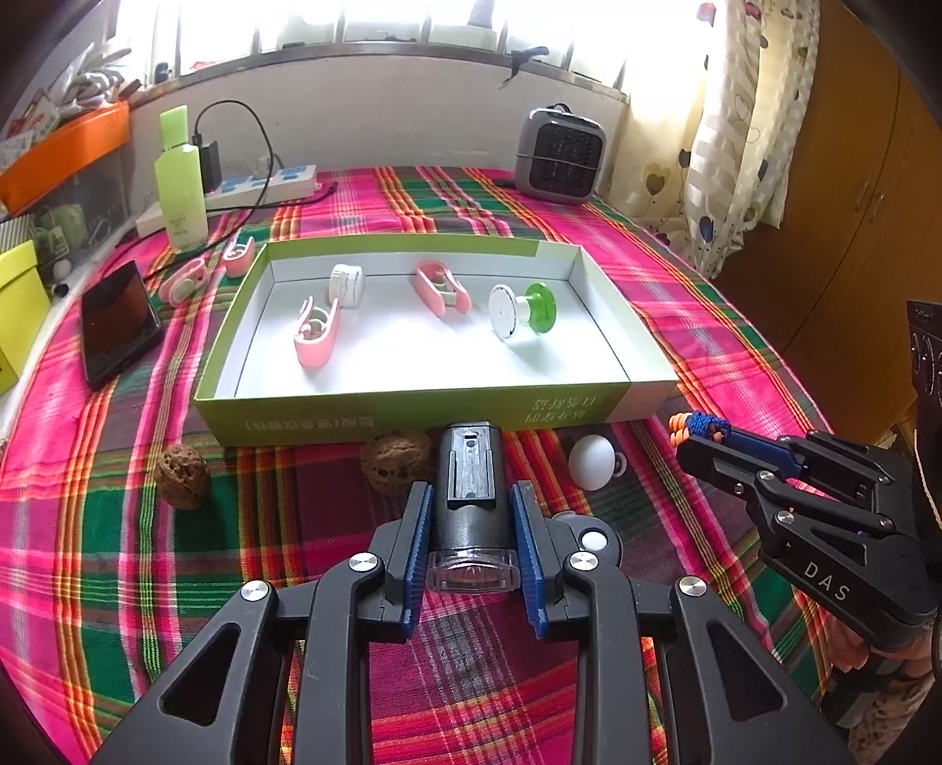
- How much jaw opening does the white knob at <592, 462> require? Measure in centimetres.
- About 2.4 centimetres.
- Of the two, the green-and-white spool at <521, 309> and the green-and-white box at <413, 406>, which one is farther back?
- The green-and-white spool.
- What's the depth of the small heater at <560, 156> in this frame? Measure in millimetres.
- About 386 millimetres.
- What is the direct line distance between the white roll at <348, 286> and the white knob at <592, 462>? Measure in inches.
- About 6.8 inches.
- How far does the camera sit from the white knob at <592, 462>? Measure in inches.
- About 6.1 inches.
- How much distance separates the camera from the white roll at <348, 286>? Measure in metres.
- About 0.208 metres.
